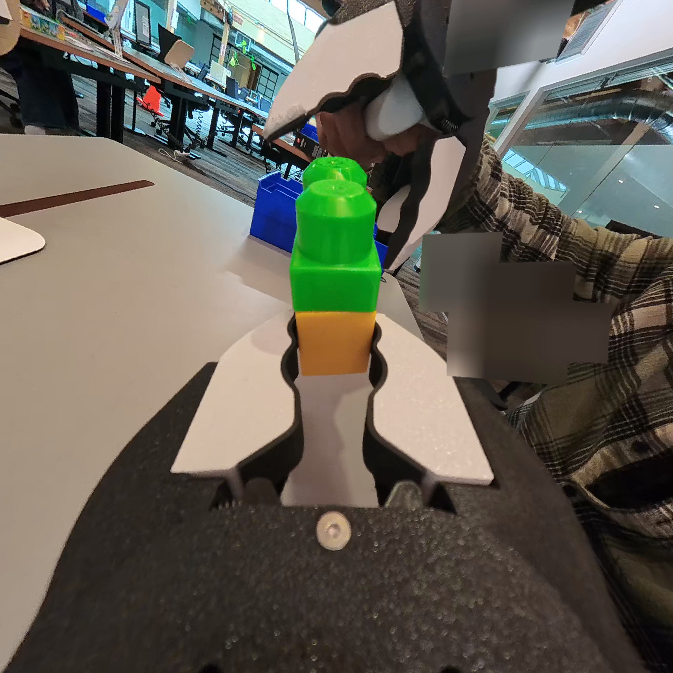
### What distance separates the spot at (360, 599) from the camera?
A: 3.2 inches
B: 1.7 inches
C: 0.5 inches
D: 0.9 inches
B: 1.7 inches

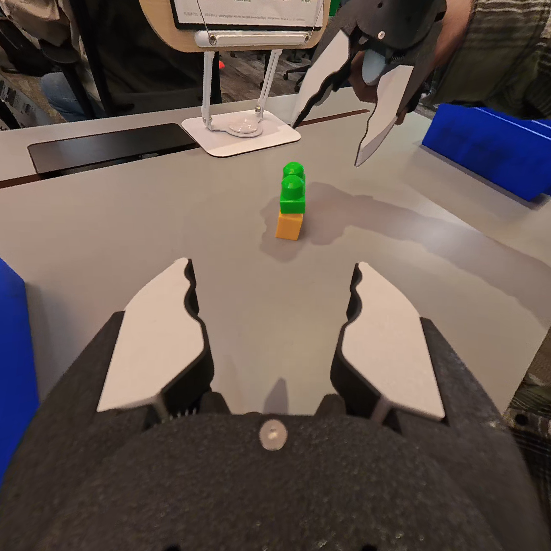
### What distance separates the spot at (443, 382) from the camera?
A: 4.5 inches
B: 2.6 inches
B: 2.6 inches

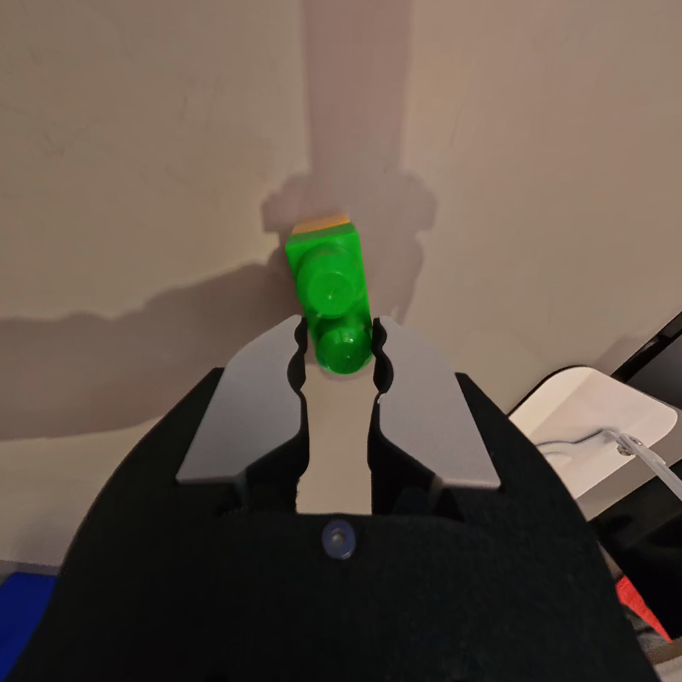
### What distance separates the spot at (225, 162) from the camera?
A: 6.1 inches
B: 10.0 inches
A: 6.1 inches

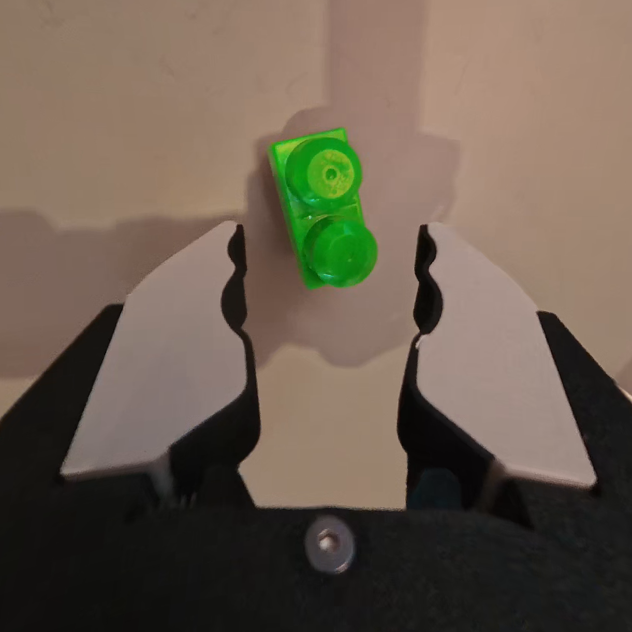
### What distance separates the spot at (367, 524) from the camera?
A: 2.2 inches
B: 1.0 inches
A: 2.2 inches

